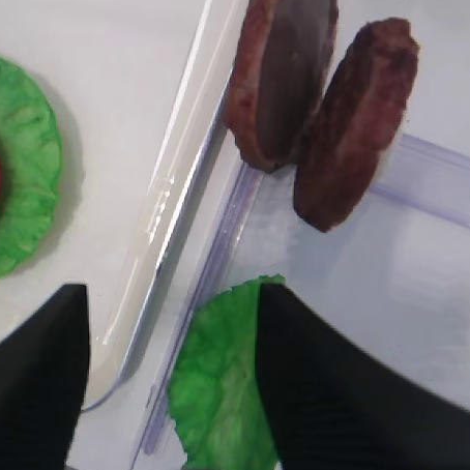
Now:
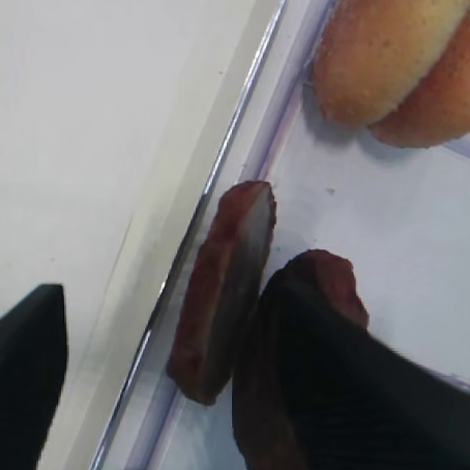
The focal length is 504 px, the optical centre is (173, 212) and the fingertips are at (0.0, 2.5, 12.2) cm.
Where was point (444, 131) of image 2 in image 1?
out of view
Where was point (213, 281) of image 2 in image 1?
[263, 20]
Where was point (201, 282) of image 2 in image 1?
[252, 25]
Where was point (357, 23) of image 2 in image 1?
out of view
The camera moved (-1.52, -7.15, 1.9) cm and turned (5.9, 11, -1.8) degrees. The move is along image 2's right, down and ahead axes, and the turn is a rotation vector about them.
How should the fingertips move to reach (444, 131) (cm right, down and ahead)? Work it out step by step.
Same point in image 1: out of view, so can't triangulate
Depth ≈ 20.1 cm
Right of the camera = (x - centre x) × depth / focal length = (444 - 173) × 20.1 / 504 = 10.8 cm
Down from the camera = (y - centre y) × depth / focal length = (131 - 212) × 20.1 / 504 = -3.2 cm
From the fingertips = (right, down, depth) - fingertips = (10.8, -3.2, 20.1) - (0.0, 2.5, 12.2) = (10.8, -5.7, 7.9) cm
Would the fingertips close on that exact spot? no
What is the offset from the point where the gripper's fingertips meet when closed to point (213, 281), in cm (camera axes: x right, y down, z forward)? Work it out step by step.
Same point in image 1: (263, 20)
Lens distortion: small
Without the rotation = (263, 20) rotated by (-5.9, -11, 1.8) degrees = (169, 81)
Shift in y = 81 - 281 = -200 px
Pixels from centre = 81 - 212 = -131 px
Depth = (focal length × move down - pixels from centre × move ahead) / shift = (504 × (-7.15) - (-131) × 1.9) / (-200) = (-3603.6 - (-248.9)) / (-200) = -3354.7 / (-200) = 16.8 cm
Right of the camera = (x - centre x) × depth / focal length = (213 - 173) × 16.8 / 504 = 1.3 cm
Down from the camera = (y - centre y) × depth / focal length = (281 - 212) × 16.8 / 504 = 2.3 cm
From the fingertips = (right, down, depth) - fingertips = (1.3, 2.3, 16.8) - (0.0, 2.5, 12.2) = (1.3, -0.2, 4.6) cm
Would the fingertips close on that exact spot? no
